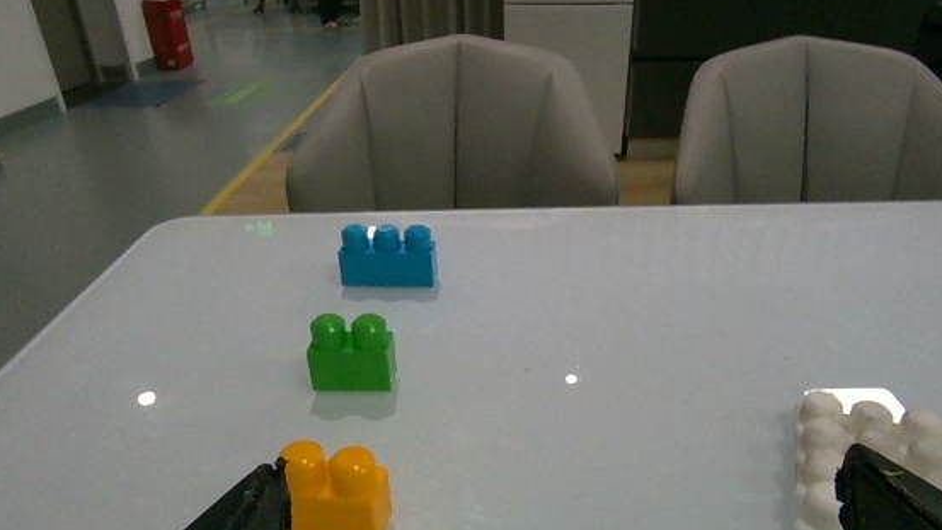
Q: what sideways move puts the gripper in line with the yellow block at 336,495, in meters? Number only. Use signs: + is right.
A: -0.094
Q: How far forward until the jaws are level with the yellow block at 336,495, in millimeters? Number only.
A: 211
